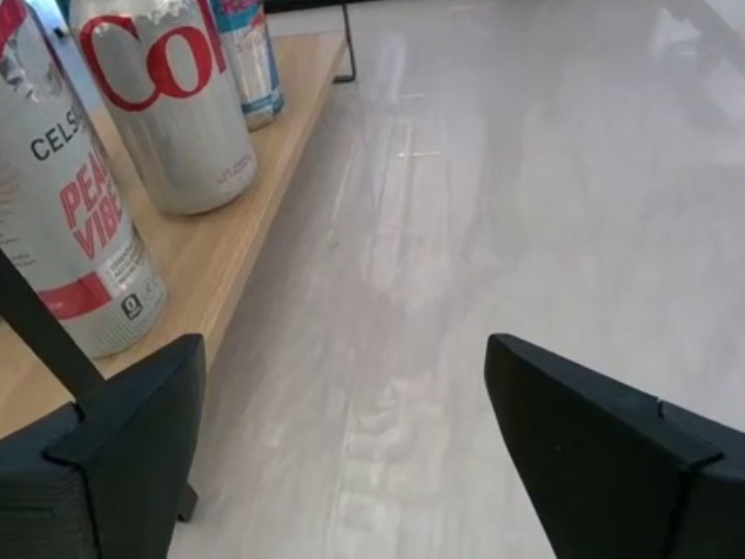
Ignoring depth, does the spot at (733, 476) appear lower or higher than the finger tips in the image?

lower

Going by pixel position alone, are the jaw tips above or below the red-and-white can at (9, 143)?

below

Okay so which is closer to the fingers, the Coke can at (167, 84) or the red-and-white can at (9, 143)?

the red-and-white can

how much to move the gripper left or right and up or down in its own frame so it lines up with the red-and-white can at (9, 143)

left 10.3 cm, then up 3.3 cm

